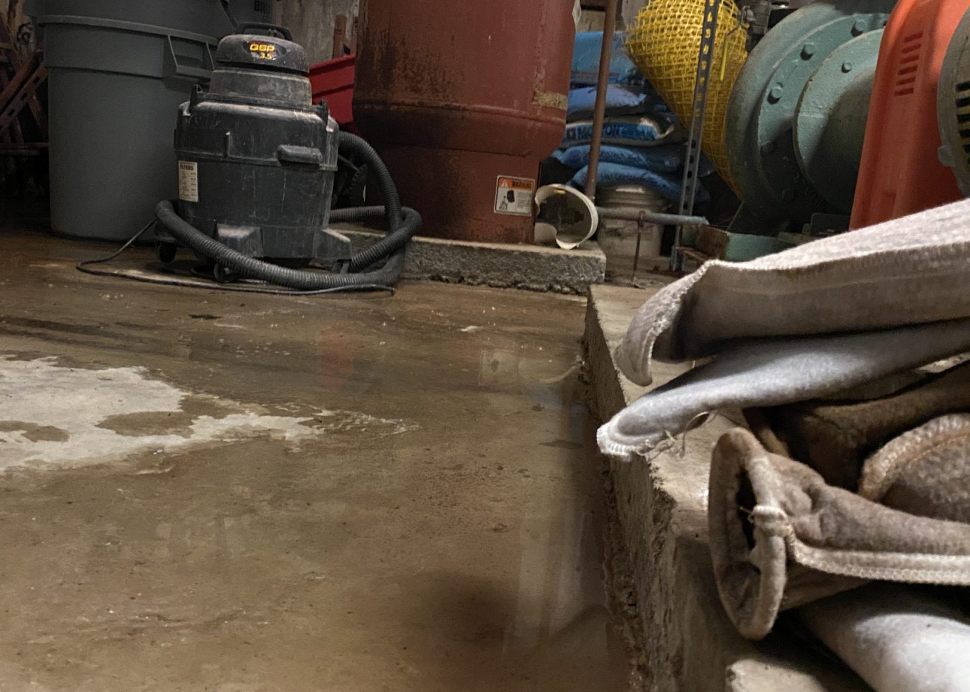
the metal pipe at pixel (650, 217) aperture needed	0.03 m
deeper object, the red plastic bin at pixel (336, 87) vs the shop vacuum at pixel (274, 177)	the red plastic bin
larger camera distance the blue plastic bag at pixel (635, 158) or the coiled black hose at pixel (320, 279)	the blue plastic bag
